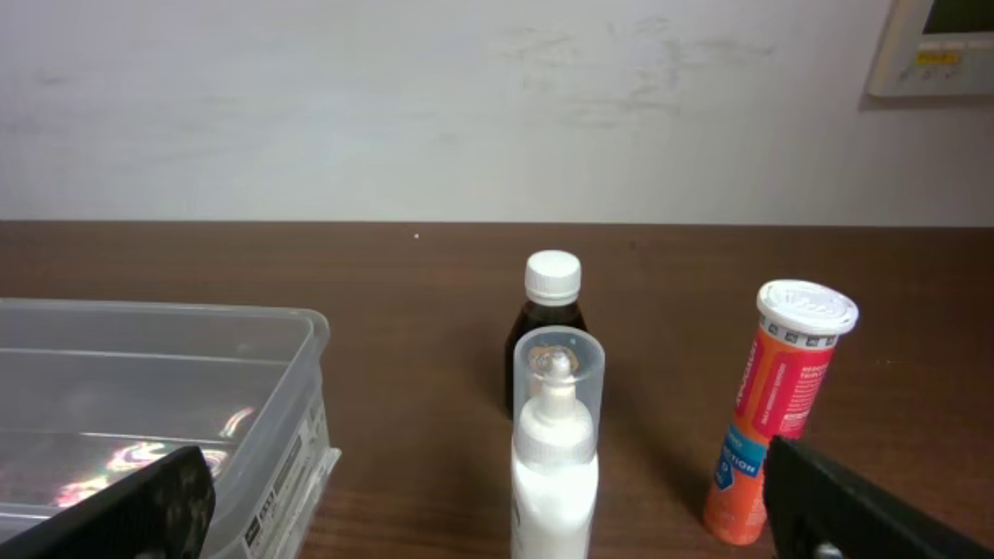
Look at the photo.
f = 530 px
Query: Counting everything to the gripper's left as seen by the camera, is the white cap near (553, 267) one of the things counted?
Result: No
Query: If the gripper pulled the white cap near (553, 267) sideways toward itself, which way would the white cap near (553, 267) slide, left or right, from the camera's view?
Result: Left
